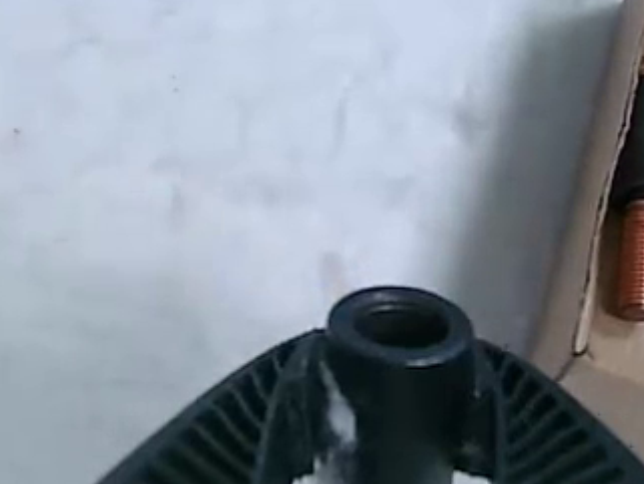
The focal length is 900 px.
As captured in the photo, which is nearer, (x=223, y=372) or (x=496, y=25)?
(x=223, y=372)

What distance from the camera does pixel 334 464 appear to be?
0.12 meters

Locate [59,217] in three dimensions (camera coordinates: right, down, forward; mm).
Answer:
(-63, -6, 228)

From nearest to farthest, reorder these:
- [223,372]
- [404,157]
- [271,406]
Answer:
1. [271,406]
2. [223,372]
3. [404,157]

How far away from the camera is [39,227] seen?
8.94 inches

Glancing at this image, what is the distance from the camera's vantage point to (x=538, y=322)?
21.7cm

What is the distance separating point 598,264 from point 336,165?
0.07 meters

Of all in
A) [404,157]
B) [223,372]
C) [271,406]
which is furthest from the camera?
[404,157]

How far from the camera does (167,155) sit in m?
0.24

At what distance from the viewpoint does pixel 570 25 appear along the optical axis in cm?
26.8

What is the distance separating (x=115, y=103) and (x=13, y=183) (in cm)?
3.3

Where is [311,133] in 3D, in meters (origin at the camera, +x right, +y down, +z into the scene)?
(-0.003, -0.029, 0.244)

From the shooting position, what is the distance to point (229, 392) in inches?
4.64

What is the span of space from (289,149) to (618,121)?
3.40 inches

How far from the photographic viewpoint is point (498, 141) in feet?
0.81

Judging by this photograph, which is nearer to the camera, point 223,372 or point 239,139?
point 223,372

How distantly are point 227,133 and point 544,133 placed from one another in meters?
0.09

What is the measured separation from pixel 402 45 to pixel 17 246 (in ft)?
0.38

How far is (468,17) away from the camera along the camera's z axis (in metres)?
0.27

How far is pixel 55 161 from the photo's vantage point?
236mm

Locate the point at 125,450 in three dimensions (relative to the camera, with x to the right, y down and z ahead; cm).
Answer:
(-4.2, 4.5, 20.1)

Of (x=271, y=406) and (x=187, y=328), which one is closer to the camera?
(x=271, y=406)
